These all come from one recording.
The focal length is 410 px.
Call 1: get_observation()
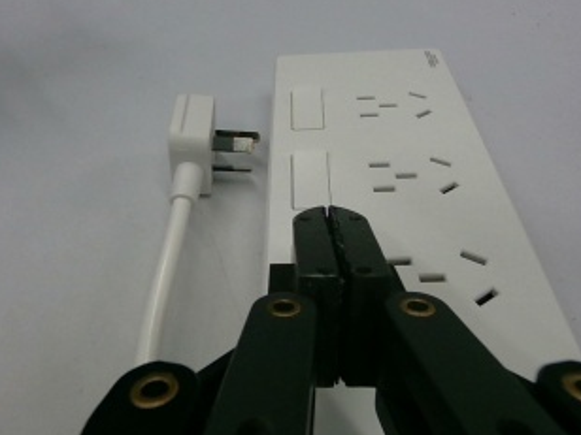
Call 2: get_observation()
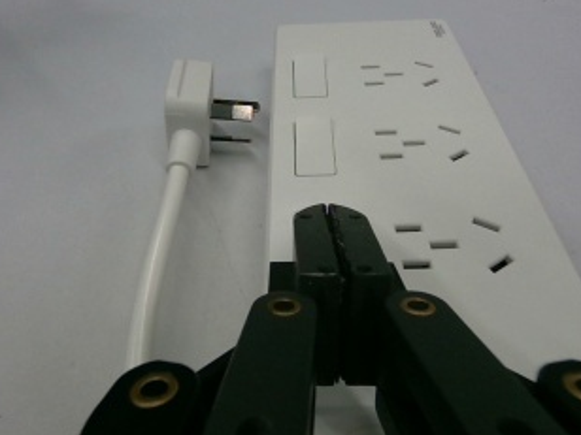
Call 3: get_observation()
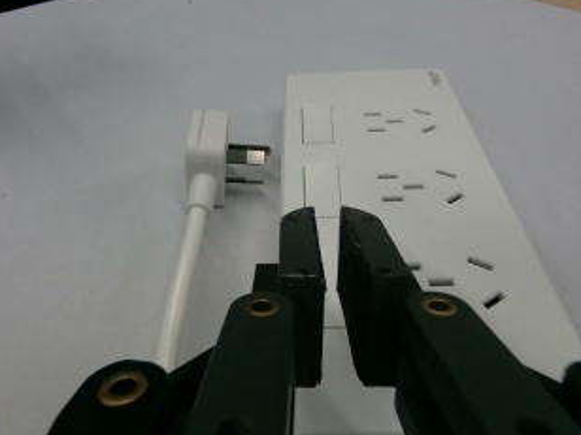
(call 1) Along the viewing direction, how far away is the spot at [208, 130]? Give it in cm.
16.3

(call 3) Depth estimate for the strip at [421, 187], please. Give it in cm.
15.7

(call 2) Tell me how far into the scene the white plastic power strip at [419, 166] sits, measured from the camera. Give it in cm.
13.7

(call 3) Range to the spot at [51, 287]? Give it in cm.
16.5

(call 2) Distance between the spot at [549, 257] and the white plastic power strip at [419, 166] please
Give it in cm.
4.7

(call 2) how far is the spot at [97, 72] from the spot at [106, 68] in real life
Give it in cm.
0.6

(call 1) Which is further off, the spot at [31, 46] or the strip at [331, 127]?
spot at [31, 46]

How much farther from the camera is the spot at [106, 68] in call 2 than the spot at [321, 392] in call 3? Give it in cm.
12.3

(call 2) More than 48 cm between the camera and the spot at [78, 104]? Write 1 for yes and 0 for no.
0

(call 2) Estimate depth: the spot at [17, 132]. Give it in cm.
19.6

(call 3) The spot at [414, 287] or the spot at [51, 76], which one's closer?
spot at [414, 287]

